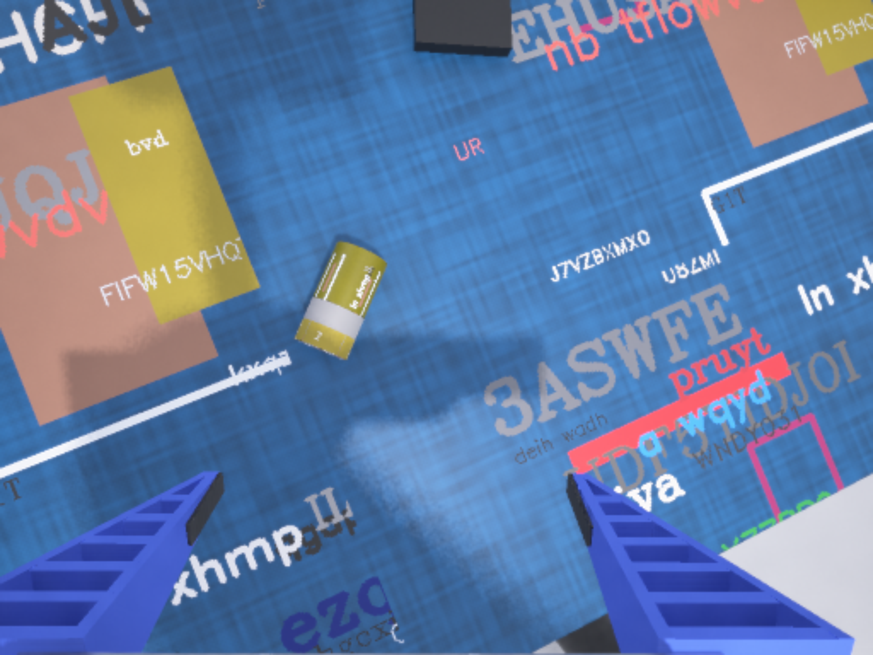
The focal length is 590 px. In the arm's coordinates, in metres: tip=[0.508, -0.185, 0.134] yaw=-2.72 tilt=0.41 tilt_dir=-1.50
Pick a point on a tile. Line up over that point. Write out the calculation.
Tile: pixel (462, 26)
Where the gripper would land: (373, 436)
Gap right in the image ≈ 0.044 m
Gap up in the image ≈ 0.208 m
Image right, in the arm's axes = (cos(yaw), sin(yaw)) = (cos(-2.72), sin(-2.72)) = (-0.912, -0.409)
Image up, in the arm's axes = (-sin(yaw), cos(yaw)) = (0.409, -0.912)
Move = gap right * image right + gap up * image up = 0.044 * (-0.912, -0.409) + 0.208 * (0.409, -0.912) = (0.045, -0.208) m
Goal = tip + move = (0.508, -0.185) + (0.045, -0.208) = (0.553, -0.393) m
Length of the move = sqrt(0.045^2 + (-0.208)^2) = 0.213 m
Lined up to begin with (within 0.02 m)? 0.213 >= 0.02, so no
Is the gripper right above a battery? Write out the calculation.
Battery: pixel (341, 301)
Where the gripper would land: (373, 436)
Gap right in the image ≈ -0.016 m
Gap up in the image ≈ 0.063 m
Image right, in the arm's axes = (cos(yaw), sin(yaw)) = (cos(-2.72), sin(-2.72)) = (-0.912, -0.409)
Image up, in the arm's axes = (-sin(yaw), cos(yaw)) = (0.409, -0.912)
Move = gap right * image right + gap up * image up = -0.016 * (-0.912, -0.409) + 0.063 * (0.409, -0.912) = (0.040, -0.051) m
Goal = tip + move = (0.508, -0.185) + (0.040, -0.051) = (0.548, -0.236) m
Length of the move = sqrt(0.040^2 + (-0.051)^2) = 0.065 m
Lined up (within 0.02 m)? 0.065 >= 0.02, so no
